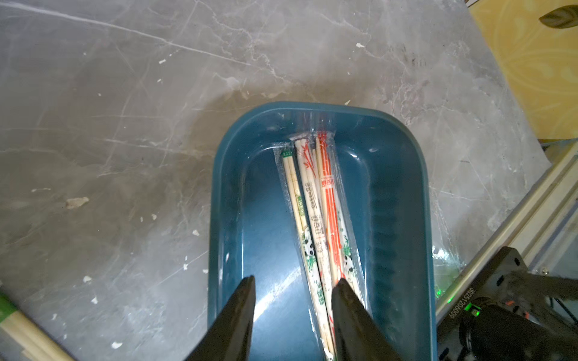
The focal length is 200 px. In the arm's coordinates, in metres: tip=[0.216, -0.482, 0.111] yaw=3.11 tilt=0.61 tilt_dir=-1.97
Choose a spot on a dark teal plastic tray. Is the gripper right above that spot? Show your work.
Dark teal plastic tray: pixel (253, 233)
Where the gripper would land: (264, 243)
Offset right in the image: about -0.009 m
Offset up in the image: about 0.009 m
Image right, in the arm's axes = (cos(yaw), sin(yaw)) = (cos(3.11), sin(3.11)) = (-1.000, 0.032)
Image up, in the arm's axes = (-sin(yaw), cos(yaw)) = (-0.032, -1.000)
Move = offset right * image right + offset up * image up = -0.009 * (-1.000, 0.032) + 0.009 * (-0.032, -1.000) = (0.009, -0.009) m
New position = tip + move = (0.216, -0.482) + (0.009, -0.009) = (0.225, -0.491) m
Distance to move = sqrt(0.009^2 + (-0.009)^2) = 0.013 m
Lined up (within 0.02 m)? 0.013 < 0.02, so yes
